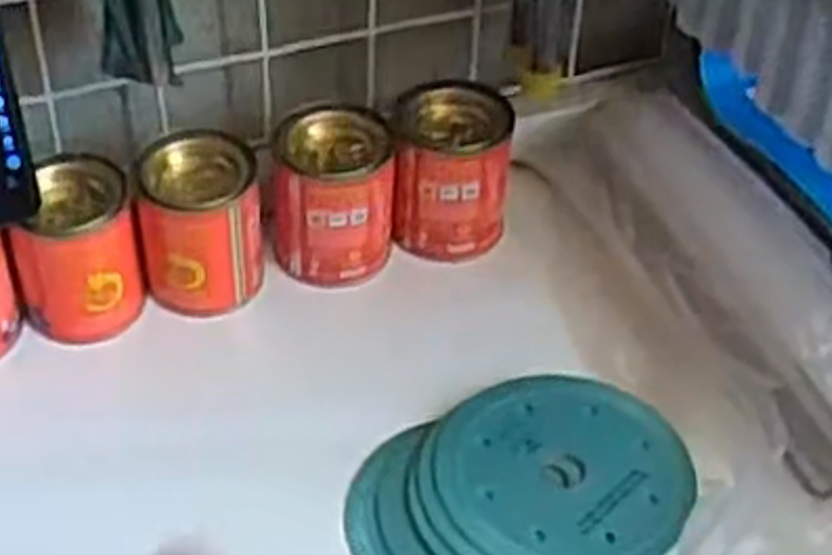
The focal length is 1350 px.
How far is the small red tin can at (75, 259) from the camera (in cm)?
60.4
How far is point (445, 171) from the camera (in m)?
0.612
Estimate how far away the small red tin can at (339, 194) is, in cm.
62.5
